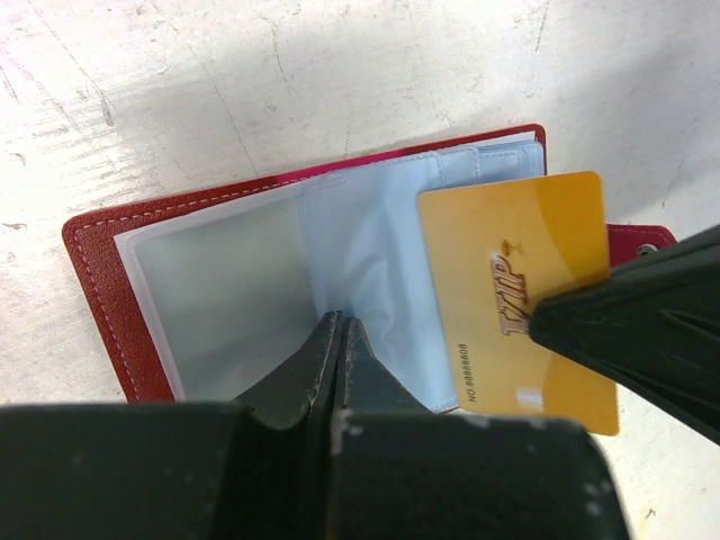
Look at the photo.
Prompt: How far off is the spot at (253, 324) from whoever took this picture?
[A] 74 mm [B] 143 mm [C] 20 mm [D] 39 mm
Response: B

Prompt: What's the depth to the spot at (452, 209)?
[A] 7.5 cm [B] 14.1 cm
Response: B

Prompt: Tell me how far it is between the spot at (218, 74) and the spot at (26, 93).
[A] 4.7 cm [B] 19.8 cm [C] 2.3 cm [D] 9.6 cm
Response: A

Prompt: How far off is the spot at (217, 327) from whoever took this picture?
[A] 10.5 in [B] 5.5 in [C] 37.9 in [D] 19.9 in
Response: B

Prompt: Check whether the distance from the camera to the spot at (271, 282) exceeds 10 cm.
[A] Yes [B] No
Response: A

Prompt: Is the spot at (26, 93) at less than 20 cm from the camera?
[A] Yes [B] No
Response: A

